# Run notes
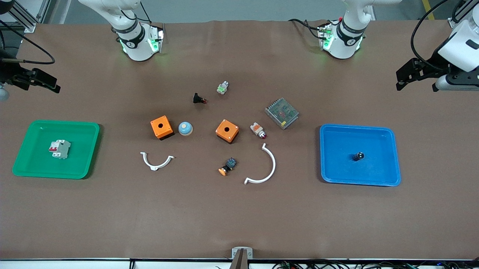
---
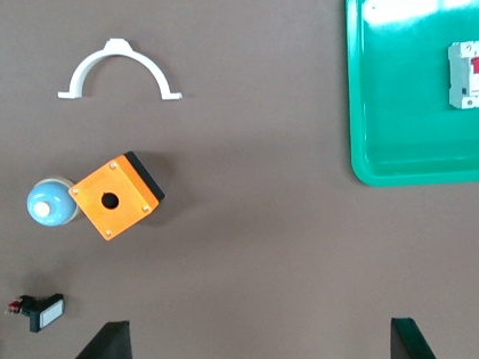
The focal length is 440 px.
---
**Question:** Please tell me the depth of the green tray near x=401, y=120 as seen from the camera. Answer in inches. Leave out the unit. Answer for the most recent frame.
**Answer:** 21.7

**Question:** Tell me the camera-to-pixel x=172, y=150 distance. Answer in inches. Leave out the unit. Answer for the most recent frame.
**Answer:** 23.4

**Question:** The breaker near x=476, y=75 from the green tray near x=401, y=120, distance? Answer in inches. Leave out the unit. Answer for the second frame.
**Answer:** 4.3

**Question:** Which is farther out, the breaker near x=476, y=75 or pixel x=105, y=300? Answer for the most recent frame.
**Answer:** pixel x=105, y=300

